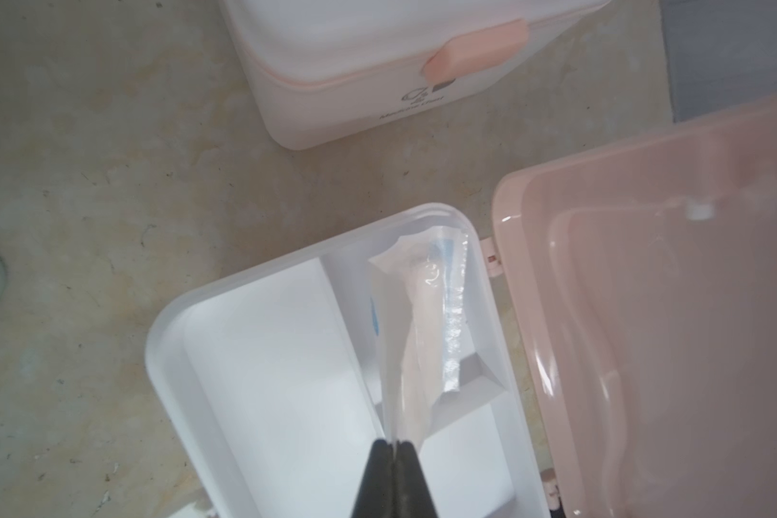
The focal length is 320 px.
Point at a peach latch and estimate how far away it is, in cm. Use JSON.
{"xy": [482, 50], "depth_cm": 14.5}
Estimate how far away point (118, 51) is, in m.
0.217
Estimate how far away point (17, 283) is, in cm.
21.2
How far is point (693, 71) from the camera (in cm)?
36.1
